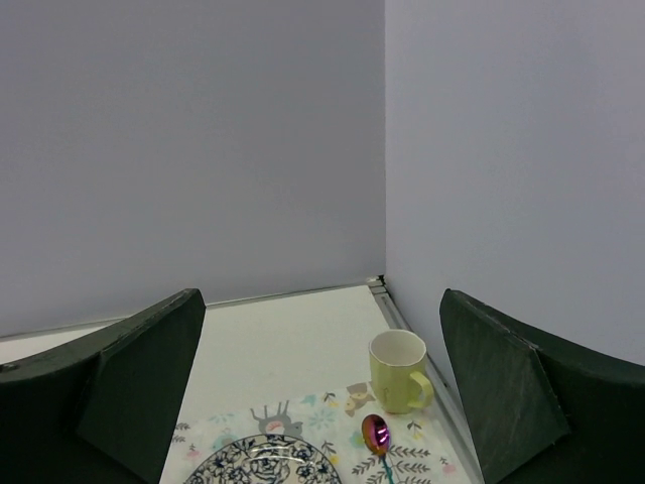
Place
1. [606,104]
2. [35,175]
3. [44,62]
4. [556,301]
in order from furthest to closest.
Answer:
[35,175]
[44,62]
[556,301]
[606,104]

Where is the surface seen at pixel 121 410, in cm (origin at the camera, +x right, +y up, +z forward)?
(-4.6, -3.9, 9.1)

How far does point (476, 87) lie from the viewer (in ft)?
1.636

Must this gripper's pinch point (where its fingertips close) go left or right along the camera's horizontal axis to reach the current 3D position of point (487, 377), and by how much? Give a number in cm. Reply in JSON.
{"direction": "right", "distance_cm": 4.5}

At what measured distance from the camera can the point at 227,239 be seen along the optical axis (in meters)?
0.885

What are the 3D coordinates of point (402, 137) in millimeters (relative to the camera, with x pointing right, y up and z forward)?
(160, 197, 760)

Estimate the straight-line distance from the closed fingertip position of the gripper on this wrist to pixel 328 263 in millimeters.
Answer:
805

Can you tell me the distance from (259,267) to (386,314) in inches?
12.17

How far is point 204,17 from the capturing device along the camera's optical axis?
2.271 feet

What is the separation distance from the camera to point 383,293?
917mm

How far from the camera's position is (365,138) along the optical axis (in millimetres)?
837

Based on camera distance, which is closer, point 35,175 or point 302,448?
point 302,448

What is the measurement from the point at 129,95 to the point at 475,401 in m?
0.792

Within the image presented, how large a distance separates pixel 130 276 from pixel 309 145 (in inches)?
19.42

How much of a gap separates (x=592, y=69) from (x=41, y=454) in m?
0.424

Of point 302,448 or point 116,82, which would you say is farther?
point 116,82

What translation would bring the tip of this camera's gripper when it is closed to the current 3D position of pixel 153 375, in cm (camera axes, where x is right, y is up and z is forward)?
(-4.5, -1.6, -4.2)

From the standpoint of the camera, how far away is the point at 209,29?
0.702 m

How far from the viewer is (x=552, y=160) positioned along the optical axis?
0.388 meters

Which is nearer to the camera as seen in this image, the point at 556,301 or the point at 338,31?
the point at 556,301

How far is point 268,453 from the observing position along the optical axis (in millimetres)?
553

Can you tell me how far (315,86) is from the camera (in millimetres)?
775

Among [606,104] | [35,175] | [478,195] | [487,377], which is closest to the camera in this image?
[487,377]

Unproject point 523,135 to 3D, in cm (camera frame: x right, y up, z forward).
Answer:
(22.0, 11.3, 42.5)

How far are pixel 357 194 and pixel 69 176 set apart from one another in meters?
0.587

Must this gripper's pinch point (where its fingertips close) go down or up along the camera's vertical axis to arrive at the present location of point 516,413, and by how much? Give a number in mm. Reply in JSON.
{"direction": "down", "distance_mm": 18}

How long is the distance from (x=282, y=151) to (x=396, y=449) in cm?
57.5
